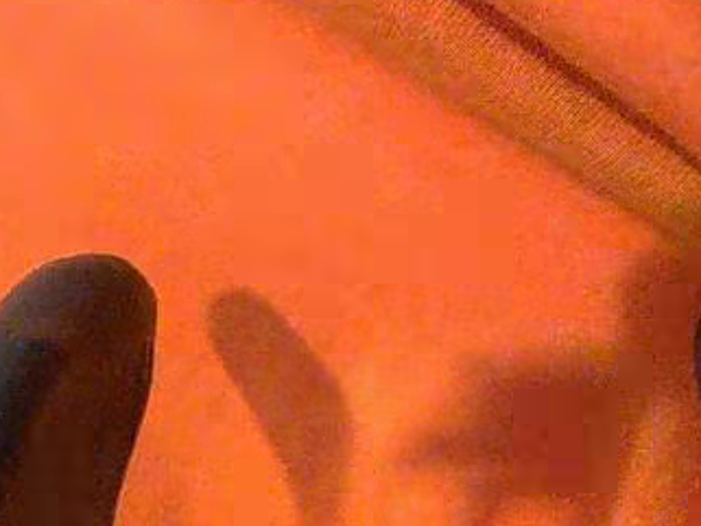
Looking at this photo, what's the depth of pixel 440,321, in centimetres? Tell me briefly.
The distance from the camera to pixel 440,321 is 11.9 cm.
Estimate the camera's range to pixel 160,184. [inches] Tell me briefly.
Seen from the camera, pixel 160,184 lies at a depth of 4.9 in.
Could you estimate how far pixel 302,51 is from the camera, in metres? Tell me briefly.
Pixel 302,51 has a depth from the camera of 0.112 m.
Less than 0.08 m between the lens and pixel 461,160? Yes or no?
No
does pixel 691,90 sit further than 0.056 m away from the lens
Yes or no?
Yes
